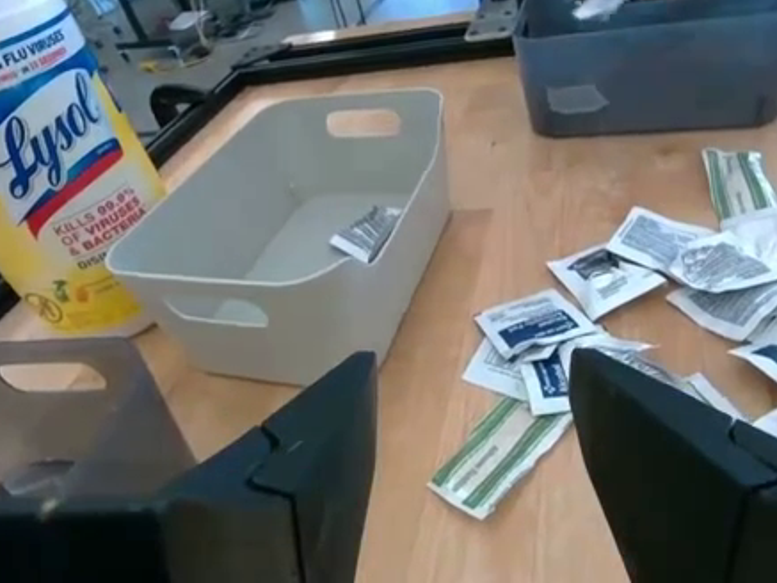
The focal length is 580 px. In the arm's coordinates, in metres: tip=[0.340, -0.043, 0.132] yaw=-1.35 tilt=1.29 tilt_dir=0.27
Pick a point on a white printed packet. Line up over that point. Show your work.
White printed packet: pixel (601, 279)
Where the gripper would land: below the picture
Offset right in the picture ≈ 0.071 m
Offset up in the picture ≈ 0.170 m
Picture right, in the arm's axes = (cos(yaw), sin(yaw)) = (cos(-1.35), sin(-1.35)) = (0.219, -0.976)
Picture up, in the arm's axes = (-sin(yaw), cos(yaw)) = (0.976, 0.219)
Move = offset right · picture right + offset up · picture up = 0.071 · (0.219, -0.976) + 0.170 · (0.976, 0.219) = (0.181, -0.032) m
New position = tip + move = (0.340, -0.043) + (0.181, -0.032) = (0.521, -0.075) m
Length of the move = √(0.181² + (-0.032)²) = 0.184 m
Lined up already (within 0.02 m)? 0.184 ≥ 0.02, so no
